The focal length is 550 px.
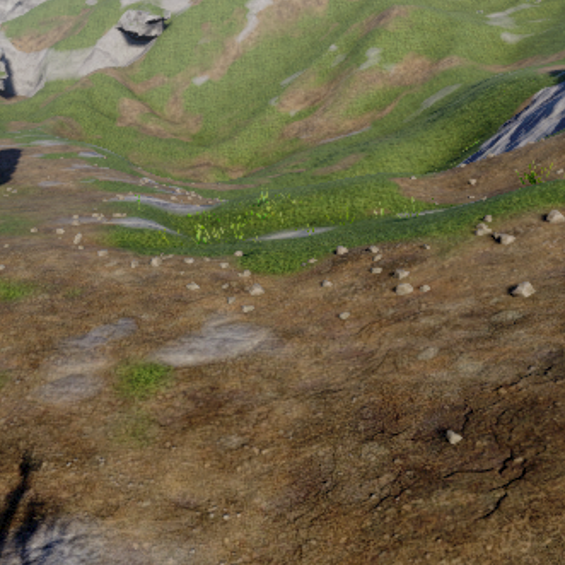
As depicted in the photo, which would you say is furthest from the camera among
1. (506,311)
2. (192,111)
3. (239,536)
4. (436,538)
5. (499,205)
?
(192,111)

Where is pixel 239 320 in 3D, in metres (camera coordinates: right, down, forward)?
(-0.90, 0.78, 10.77)

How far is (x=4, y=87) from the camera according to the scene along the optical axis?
7061 centimetres

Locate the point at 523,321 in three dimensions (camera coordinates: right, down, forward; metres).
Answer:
(3.39, 0.63, 8.57)

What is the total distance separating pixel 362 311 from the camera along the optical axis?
10248 millimetres

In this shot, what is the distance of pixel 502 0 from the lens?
72577mm

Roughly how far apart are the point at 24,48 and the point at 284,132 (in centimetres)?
4390

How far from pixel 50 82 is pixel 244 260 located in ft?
223

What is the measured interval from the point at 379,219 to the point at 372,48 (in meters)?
50.8

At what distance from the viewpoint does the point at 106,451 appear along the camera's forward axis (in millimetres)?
7204

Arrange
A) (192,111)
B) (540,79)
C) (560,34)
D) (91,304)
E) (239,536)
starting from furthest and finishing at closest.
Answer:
(192,111)
(560,34)
(540,79)
(91,304)
(239,536)

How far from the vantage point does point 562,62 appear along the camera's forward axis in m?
50.1

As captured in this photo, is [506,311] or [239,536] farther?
[506,311]

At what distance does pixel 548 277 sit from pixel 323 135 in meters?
48.6

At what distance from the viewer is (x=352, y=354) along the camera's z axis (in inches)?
352

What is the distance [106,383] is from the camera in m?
8.72

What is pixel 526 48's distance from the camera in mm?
60245

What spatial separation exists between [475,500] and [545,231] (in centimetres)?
735

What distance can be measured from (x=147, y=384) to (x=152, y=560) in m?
3.47

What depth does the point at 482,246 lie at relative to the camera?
37.6ft

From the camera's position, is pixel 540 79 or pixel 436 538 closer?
pixel 436 538

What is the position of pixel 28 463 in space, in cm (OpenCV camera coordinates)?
(-354, 252, 691)

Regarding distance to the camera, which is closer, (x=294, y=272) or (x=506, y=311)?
(x=506, y=311)
